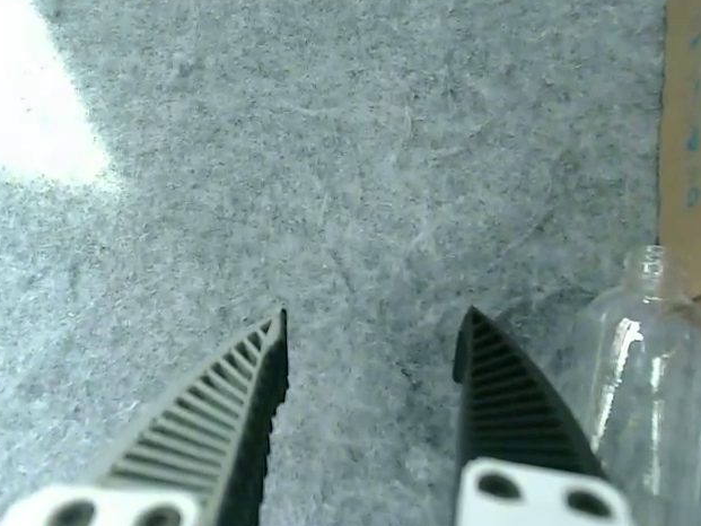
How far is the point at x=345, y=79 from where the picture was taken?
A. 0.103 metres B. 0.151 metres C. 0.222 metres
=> C
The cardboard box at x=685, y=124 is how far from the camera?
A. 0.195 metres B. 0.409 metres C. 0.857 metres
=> A
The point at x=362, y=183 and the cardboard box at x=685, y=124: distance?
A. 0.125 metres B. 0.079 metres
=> A
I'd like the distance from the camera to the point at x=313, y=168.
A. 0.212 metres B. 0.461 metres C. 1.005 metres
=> A
